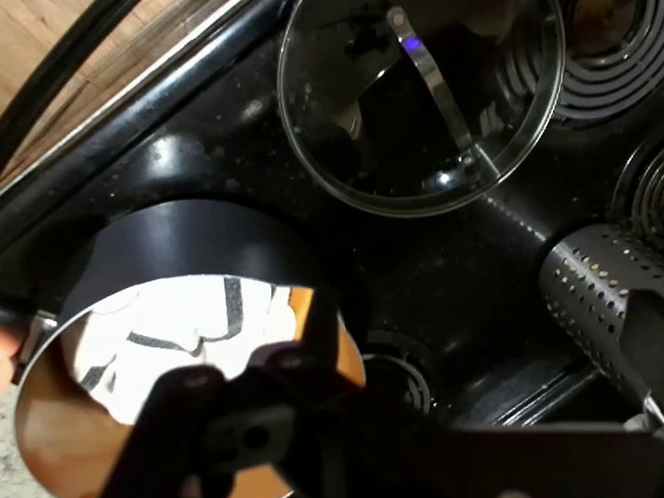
<question>How much farther off is the perforated metal utensil holder at pixel (592, 283) than the white dark-striped towel at pixel (167, 313)? A rough figure will do.</question>
<answer>8 cm</answer>
<question>Work out how far the coil stove at pixel (418, 276) is from the camera's viewpoint. A rough figure will do.</question>
<answer>53 cm</answer>
<question>What is the distance between the camera and the two-handled pot at pixel (198, 237)? A rough figure will do.</question>
<answer>36 cm</answer>
<question>how far away is the coil stove at pixel (418, 276) from the white dark-striped towel at pixel (167, 313)
A rough figure will do.</question>
<answer>24 cm</answer>
<question>Could you estimate how far pixel (411, 393) is from the camera? A rough figure will do.</question>
<answer>61 cm</answer>
<question>what depth is pixel (408, 370) at
A rough figure will do.</question>
<answer>59 cm</answer>
